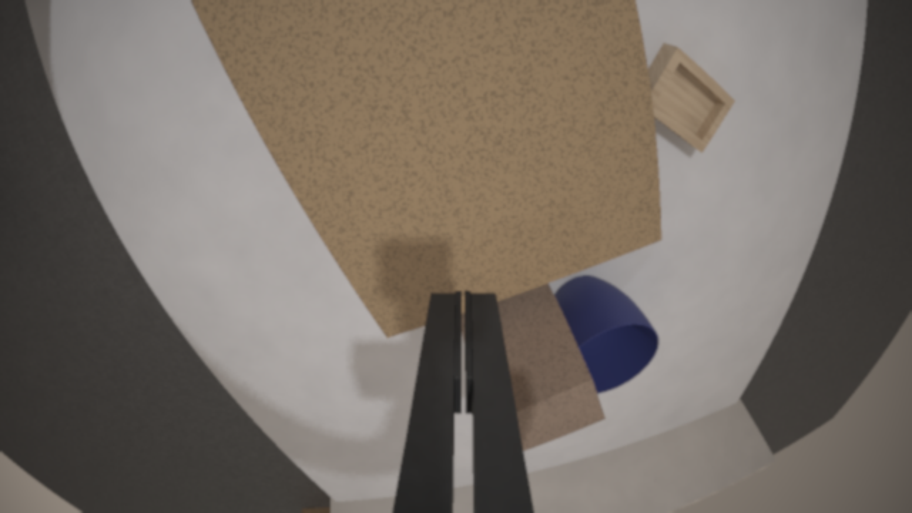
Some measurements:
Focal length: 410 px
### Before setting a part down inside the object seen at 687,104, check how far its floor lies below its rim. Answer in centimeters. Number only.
1.1

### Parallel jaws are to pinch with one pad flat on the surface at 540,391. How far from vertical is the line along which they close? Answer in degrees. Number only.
90

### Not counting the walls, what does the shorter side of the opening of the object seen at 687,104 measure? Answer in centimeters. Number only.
3.9

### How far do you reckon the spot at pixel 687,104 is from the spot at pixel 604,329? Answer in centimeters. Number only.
20.0

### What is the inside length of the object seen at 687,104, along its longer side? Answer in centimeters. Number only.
6.4

